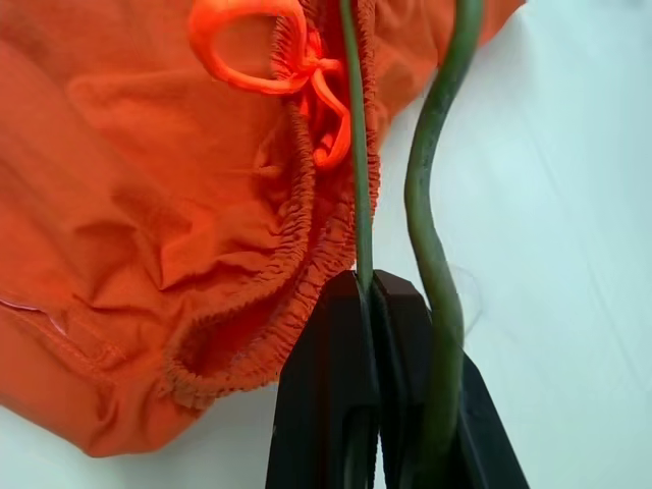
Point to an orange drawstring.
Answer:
[267,46]

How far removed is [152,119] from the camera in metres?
0.151

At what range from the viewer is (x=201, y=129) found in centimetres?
15.3

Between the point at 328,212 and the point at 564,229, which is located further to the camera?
the point at 564,229

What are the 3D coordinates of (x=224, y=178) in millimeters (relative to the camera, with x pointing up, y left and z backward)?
(24, 35, -147)

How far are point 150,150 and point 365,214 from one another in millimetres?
96

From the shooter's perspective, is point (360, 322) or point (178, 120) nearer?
point (360, 322)

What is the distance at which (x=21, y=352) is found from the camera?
11.4 centimetres

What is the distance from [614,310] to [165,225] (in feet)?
1.039

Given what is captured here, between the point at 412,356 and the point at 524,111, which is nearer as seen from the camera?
the point at 412,356

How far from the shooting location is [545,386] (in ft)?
0.791

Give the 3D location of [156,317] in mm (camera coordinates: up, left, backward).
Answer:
(-22, 50, -121)

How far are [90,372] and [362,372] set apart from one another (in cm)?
8.9

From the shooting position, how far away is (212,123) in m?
0.153

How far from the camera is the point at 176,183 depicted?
14.3 centimetres

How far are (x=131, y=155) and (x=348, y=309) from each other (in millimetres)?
118

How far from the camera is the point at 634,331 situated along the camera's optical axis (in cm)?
29.7

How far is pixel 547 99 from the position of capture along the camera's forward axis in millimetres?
326
